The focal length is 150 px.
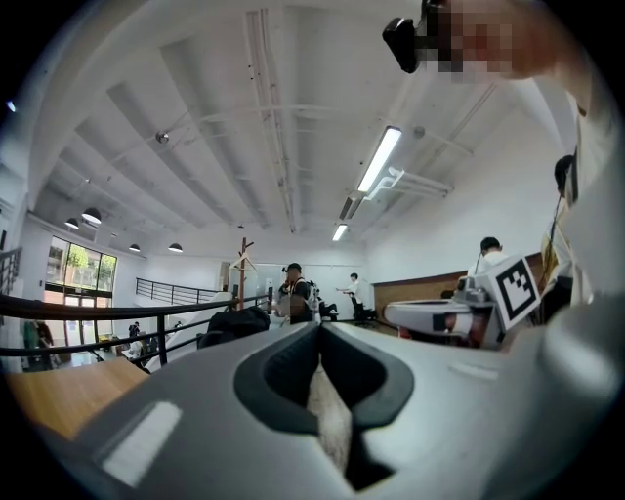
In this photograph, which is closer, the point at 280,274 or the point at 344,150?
the point at 344,150

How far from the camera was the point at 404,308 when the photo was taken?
5.62 inches

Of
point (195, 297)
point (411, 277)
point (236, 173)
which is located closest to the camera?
point (236, 173)

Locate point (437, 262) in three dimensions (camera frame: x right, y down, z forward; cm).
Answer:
(243.3, 25.2, 259.1)

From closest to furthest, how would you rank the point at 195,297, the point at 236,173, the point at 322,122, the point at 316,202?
1. the point at 322,122
2. the point at 236,173
3. the point at 316,202
4. the point at 195,297

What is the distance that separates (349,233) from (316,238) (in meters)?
1.331

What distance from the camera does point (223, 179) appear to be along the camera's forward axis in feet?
10.069

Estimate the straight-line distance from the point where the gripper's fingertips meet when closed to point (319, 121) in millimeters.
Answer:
2585

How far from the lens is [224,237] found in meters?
5.494

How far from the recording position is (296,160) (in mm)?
2515

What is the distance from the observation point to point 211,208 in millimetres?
4059

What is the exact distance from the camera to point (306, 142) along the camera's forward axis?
2.154 m

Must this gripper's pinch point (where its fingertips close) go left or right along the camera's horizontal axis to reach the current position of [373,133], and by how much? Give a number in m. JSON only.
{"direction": "right", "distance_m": 0.822}

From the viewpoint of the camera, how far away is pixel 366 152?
2269 mm

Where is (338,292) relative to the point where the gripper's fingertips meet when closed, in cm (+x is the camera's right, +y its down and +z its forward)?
(70.4, 161.9, 552.1)

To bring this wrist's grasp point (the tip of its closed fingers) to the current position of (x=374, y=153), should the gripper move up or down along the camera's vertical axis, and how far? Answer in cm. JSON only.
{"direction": "up", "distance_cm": 138.0}

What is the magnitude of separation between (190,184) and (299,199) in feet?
9.934

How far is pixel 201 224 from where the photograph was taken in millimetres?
5286

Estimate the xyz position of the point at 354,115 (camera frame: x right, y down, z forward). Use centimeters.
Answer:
(47.8, -191.9, 162.7)

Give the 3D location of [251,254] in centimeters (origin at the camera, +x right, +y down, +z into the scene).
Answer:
(-280.2, 17.2, 564.2)

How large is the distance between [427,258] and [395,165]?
82.28 inches

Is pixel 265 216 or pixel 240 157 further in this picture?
pixel 265 216

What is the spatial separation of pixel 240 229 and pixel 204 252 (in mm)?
1853

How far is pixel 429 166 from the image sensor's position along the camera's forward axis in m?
2.155

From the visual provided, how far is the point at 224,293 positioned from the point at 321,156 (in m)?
5.208

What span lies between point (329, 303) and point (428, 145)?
5501 mm

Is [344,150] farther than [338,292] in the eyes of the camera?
No
